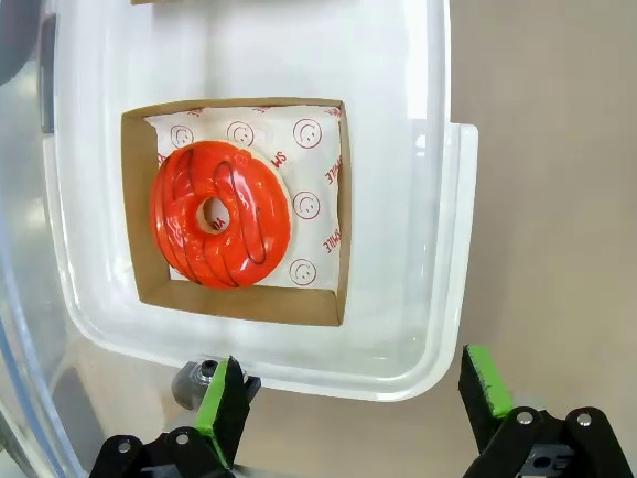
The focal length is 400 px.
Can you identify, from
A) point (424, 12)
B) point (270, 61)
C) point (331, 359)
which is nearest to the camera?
point (424, 12)

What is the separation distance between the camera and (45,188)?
0.903 feet

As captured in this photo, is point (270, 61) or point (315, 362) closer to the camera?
point (270, 61)

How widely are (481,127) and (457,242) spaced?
0.072 meters

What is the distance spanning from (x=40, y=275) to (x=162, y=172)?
212 mm

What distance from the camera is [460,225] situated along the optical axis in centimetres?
21.2

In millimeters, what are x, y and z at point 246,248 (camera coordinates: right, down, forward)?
(-41, 5, 224)

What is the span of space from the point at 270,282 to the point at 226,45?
154mm

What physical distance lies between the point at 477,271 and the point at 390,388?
3.75 inches

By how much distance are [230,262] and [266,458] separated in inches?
8.31

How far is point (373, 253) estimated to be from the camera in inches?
9.46

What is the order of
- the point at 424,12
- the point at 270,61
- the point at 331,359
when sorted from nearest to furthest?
1. the point at 424,12
2. the point at 270,61
3. the point at 331,359

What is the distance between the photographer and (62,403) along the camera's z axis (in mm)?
375

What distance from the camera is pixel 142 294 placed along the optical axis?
0.839 feet

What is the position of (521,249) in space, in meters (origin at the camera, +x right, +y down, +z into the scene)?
(0.131, 0.006, 0.235)

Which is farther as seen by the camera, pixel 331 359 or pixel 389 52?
pixel 331 359

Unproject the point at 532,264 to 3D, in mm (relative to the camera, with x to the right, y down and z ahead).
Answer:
(140, 17, 236)

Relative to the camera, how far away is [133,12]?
0.227 metres

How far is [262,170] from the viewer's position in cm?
21.9

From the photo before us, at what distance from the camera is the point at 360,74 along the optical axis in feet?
0.708

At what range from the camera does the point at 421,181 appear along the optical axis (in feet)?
0.736

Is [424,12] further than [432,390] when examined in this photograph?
No

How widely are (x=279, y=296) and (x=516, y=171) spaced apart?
0.168 m
